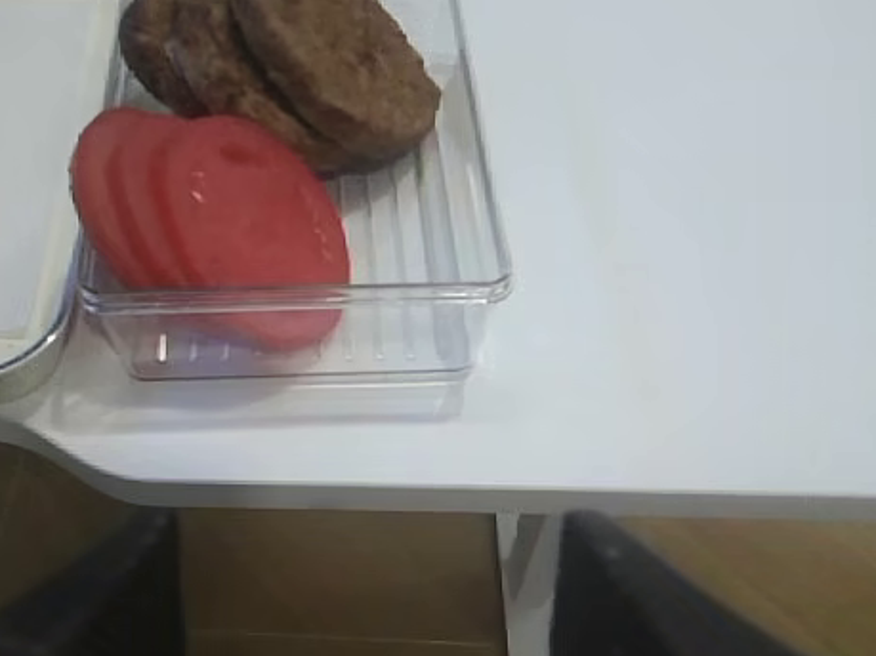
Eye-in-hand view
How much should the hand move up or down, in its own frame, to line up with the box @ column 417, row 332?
Go 3.8 cm down.
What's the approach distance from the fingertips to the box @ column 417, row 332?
Estimated 21.6 cm.
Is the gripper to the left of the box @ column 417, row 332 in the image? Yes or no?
yes
